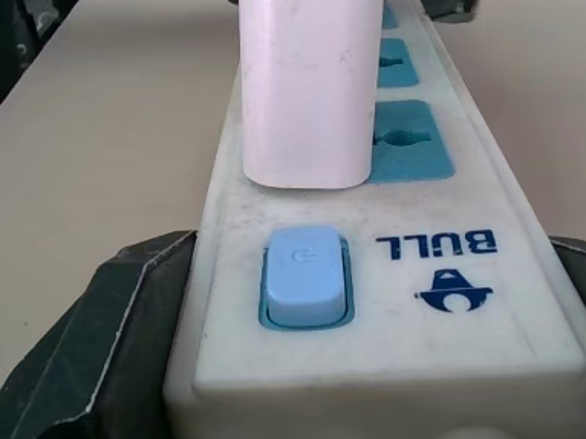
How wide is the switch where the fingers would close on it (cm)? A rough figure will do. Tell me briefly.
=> Around 1cm across.
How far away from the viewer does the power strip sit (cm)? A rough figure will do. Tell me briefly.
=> I'd say 7cm.
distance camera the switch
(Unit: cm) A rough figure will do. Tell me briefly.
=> Estimated at 8cm.
